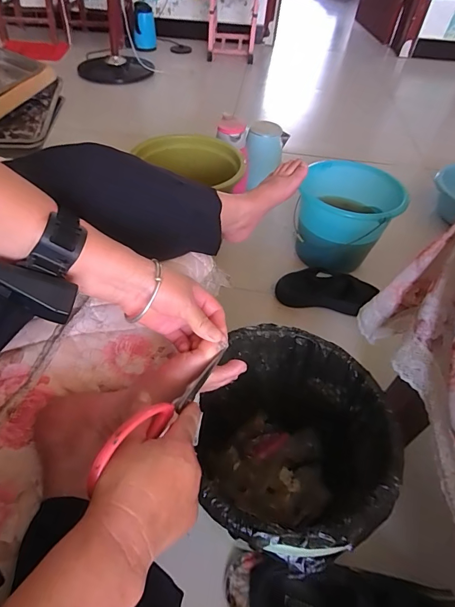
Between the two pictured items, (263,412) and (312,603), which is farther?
(263,412)

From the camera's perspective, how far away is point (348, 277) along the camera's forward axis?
99.6 cm

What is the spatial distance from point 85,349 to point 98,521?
0.716 ft

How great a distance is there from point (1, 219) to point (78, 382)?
0.668 feet

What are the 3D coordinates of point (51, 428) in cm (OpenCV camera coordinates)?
(-17.2, 12.1, 36.8)

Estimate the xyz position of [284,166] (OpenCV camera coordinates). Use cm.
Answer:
(12.1, -29.5, 81.5)

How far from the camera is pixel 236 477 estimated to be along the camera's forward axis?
0.62 metres

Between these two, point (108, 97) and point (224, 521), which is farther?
point (108, 97)

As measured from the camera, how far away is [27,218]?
30.0 cm

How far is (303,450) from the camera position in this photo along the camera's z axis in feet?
2.16

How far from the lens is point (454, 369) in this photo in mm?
493

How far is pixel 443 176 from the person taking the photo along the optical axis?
142.1cm

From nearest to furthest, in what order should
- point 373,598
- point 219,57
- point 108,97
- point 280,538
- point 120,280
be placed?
point 120,280
point 280,538
point 373,598
point 108,97
point 219,57

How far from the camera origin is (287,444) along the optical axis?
2.218ft

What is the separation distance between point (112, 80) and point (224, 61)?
864mm

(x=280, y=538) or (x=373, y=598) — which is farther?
(x=373, y=598)

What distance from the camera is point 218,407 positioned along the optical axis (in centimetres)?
61.9

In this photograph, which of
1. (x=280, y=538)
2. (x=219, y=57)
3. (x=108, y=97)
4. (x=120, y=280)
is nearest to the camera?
(x=120, y=280)

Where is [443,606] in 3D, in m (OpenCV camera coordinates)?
(0.316, 0.446, 0.625)

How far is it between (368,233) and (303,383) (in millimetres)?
474

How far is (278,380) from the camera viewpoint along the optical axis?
25.81 inches

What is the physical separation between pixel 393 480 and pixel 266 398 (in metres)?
0.26

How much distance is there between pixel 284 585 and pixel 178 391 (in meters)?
0.41
